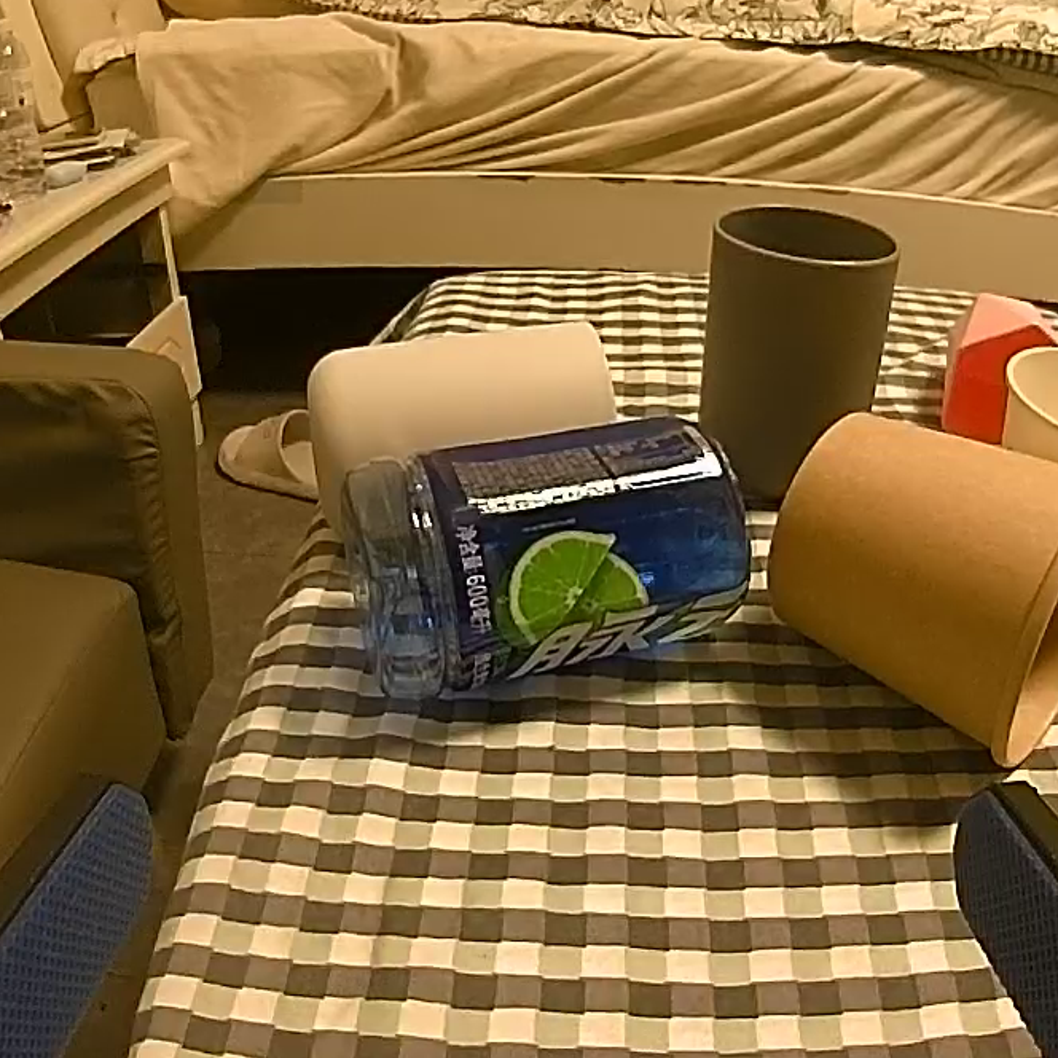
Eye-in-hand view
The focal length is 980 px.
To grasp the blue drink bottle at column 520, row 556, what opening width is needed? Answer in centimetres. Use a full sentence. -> The width of the blue drink bottle at column 520, row 556 is 6.5 centimetres.
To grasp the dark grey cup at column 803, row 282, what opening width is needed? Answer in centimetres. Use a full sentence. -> The width of the dark grey cup at column 803, row 282 is 6.5 centimetres.
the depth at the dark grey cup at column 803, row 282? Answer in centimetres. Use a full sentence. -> In camera coordinates, the dark grey cup at column 803, row 282 has a depth of 32.6 centimetres.
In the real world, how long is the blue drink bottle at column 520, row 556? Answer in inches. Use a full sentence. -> Along its longest axis, the blue drink bottle at column 520, row 556 measures 4.4 inches.
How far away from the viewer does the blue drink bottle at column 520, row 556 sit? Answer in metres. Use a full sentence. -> Measured from the camera, the blue drink bottle at column 520, row 556 is 0.259 metres away.
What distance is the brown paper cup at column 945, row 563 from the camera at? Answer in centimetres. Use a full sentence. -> Relative to the camera, the brown paper cup at column 945, row 563 sits at a depth of 24.2 centimetres.
